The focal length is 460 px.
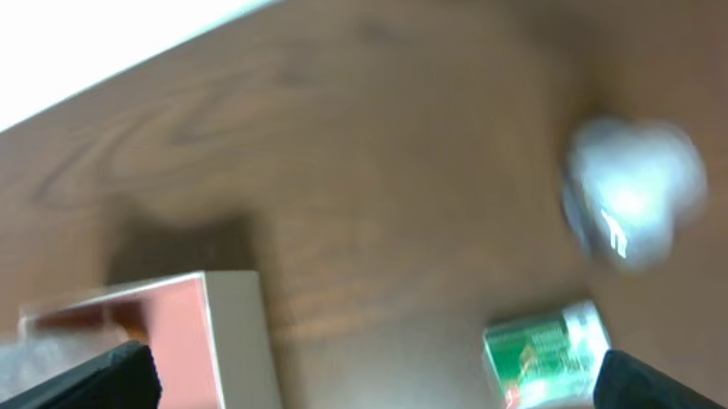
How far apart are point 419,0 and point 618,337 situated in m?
0.344

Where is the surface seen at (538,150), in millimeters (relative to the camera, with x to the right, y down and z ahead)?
(149, -46, 391)

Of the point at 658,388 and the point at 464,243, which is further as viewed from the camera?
the point at 464,243

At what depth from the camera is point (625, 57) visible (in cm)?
38.1

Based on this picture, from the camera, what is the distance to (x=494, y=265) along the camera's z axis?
0.389 meters

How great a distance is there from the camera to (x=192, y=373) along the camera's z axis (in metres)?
0.456

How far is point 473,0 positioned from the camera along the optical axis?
423 millimetres

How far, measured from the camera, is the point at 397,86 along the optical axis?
0.434 m

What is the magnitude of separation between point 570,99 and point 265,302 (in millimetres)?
333

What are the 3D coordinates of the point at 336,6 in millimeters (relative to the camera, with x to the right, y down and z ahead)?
(-27, -198, 461)

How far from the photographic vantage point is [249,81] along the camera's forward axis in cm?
47.8

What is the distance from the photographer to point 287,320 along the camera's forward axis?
1.429 ft

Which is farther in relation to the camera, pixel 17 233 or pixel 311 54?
pixel 17 233

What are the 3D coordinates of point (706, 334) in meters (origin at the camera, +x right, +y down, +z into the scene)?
(0.261, 0.100, 0.340)

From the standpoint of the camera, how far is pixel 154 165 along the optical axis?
1.635ft

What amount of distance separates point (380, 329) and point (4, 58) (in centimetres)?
44.7

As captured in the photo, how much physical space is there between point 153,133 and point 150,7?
12.9 cm

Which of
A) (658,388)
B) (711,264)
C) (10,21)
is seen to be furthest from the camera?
(10,21)

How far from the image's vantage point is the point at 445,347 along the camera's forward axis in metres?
0.392

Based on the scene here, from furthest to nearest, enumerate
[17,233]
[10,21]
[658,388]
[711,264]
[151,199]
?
[17,233]
[151,199]
[10,21]
[711,264]
[658,388]

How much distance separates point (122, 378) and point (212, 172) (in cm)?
41.5

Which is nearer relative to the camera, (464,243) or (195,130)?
(464,243)

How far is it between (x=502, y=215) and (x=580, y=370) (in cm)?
13.5
